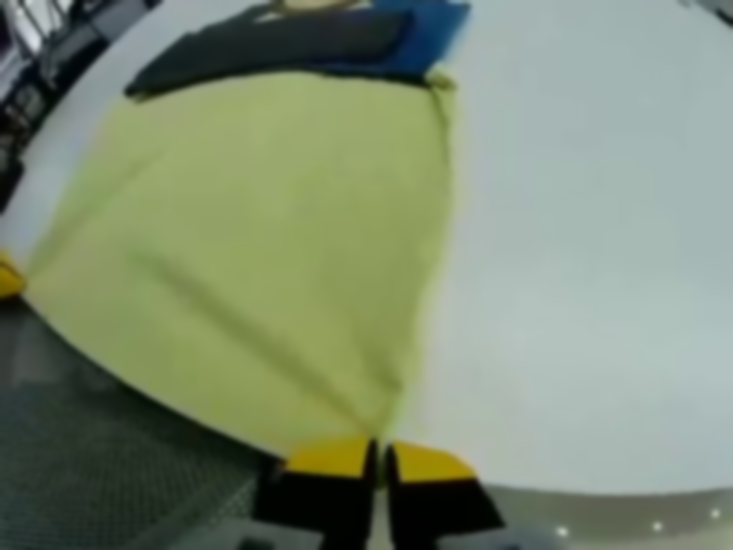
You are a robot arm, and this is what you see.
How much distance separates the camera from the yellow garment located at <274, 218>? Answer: about 17.7 cm
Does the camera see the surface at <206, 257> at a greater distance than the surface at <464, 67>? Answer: no
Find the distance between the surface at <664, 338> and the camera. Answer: about 12.4 cm
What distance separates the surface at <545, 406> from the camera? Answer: about 12.5 cm
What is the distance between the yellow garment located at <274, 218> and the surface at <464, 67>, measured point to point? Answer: about 17.9 cm
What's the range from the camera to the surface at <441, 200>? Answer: about 17.0 cm
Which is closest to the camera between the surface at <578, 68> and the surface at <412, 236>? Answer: the surface at <412, 236>
